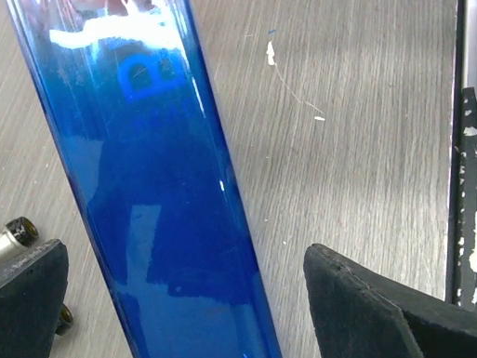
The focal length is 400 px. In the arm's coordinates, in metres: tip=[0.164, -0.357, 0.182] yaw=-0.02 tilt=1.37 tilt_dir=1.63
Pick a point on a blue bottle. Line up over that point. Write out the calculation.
Blue bottle: at (105, 29)
Spot straight below the gripper: (196, 261)
Offset right in the image ≈ -0.010 m
Offset up in the image ≈ 0.067 m
Image right, in the arm's axes = (cos(yaw), sin(yaw)) = (cos(-0.02), sin(-0.02)) = (1.000, -0.020)
Image up, in the arm's axes = (-sin(yaw), cos(yaw)) = (0.020, 1.000)
Move = offset right · image right + offset up · image up = -0.010 · (1.000, -0.020) + 0.067 · (0.020, 1.000) = (-0.009, 0.067) m
Target = tip + move = (0.164, -0.357) + (-0.009, 0.067) = (0.155, -0.290) m
Distance to move = √((-0.009)² + 0.067²) = 0.068 m
Already lined up (within 0.02 m)? 0.068 ≥ 0.02, so no
